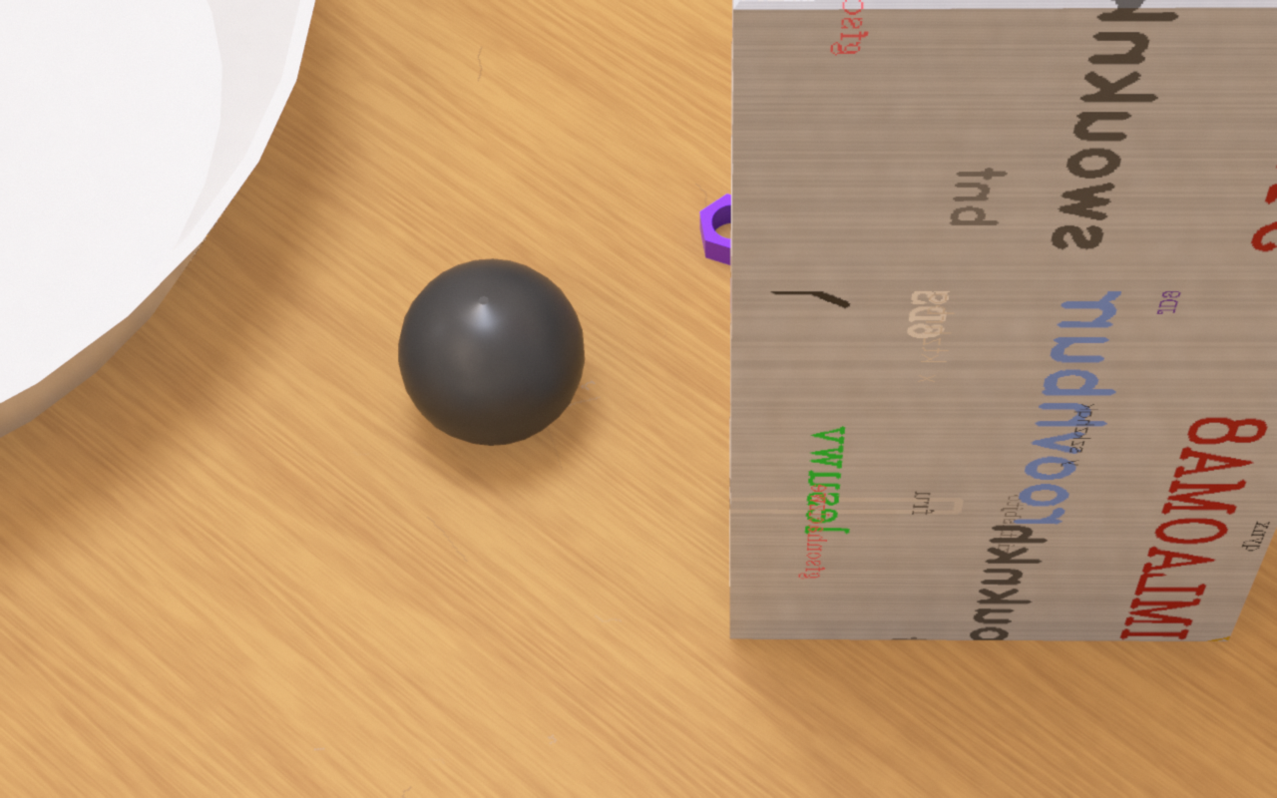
Query: Is the ball at pixel (491,352) more than 27 cm from where the picture was taken?
Result: Yes.
Query: Is point (91,591) more than 20 cm from where the picture was taken?
Result: Yes.
Query: Is point (795,572) more than 90 cm from where the picture was taken?
Result: No.
Query: Is point (1130,199) more than 40 cm from where the picture was taken?
Result: No.
Query: Is point (1106,263) more than 20 cm from where the picture was taken?
Result: Yes.
